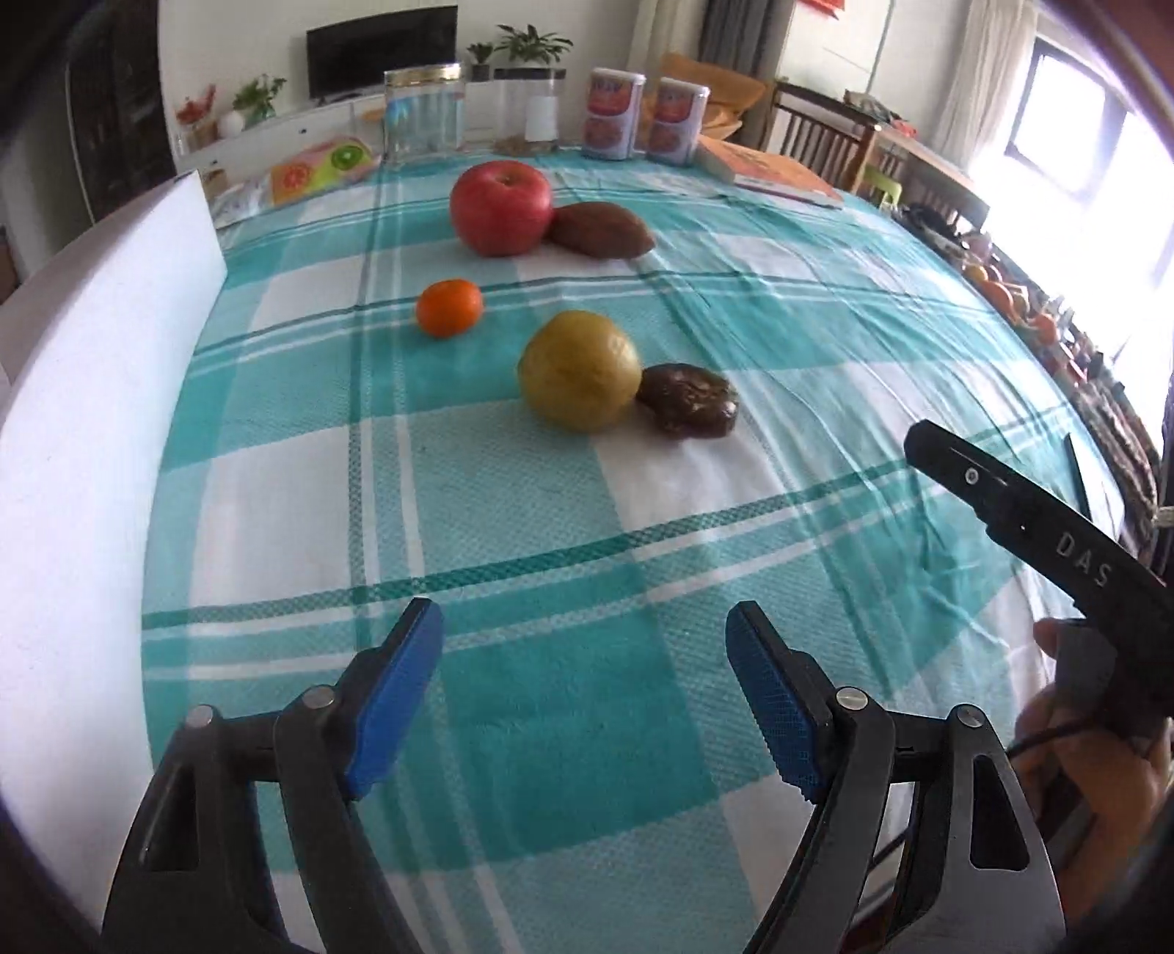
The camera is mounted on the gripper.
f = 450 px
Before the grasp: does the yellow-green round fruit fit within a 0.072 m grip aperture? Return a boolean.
True
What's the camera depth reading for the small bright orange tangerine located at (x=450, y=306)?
The small bright orange tangerine located at (x=450, y=306) has a depth from the camera of 0.201 m.
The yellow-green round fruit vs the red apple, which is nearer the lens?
Looking at the yellow-green round fruit and the red apple, what sits nearer the lens is the yellow-green round fruit.
